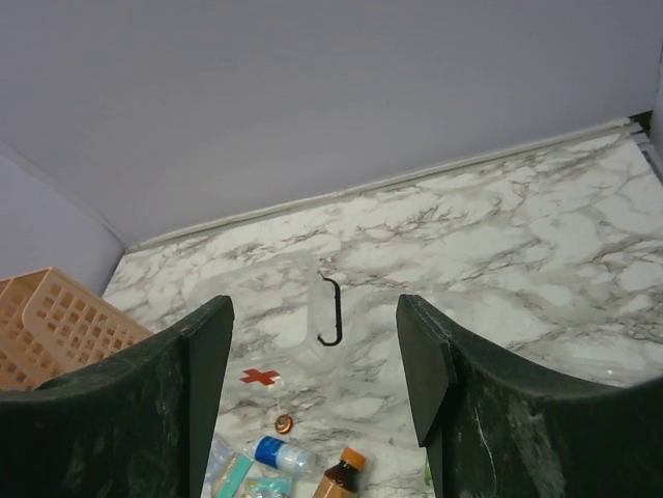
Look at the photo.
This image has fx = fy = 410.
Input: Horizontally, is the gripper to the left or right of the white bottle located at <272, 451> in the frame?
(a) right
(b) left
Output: (a) right
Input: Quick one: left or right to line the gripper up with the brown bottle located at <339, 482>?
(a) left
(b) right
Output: (b) right
